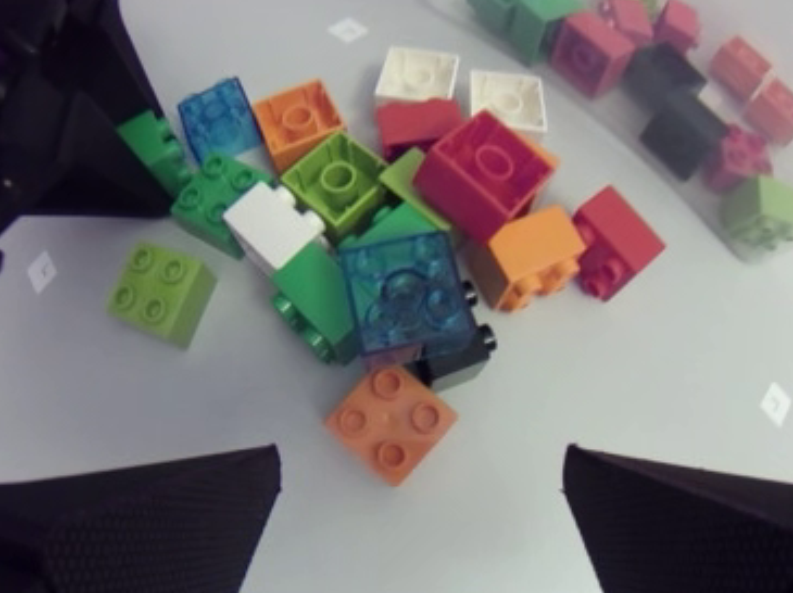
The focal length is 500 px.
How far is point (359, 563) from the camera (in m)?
0.159
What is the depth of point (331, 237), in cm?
17.5
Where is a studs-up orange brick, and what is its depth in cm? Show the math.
Position in the image: (394, 420)
Edge pixels: (353, 387), (427, 454)
Apparent size = √((427 - 353)² + (454 - 387)²) = 100 px
True size ≈ 3.2 cm
Distance from the camera = focal length · true size / apparent size = 500 · 3.2 / 100 = 16.0 cm
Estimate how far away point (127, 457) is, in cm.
16.3
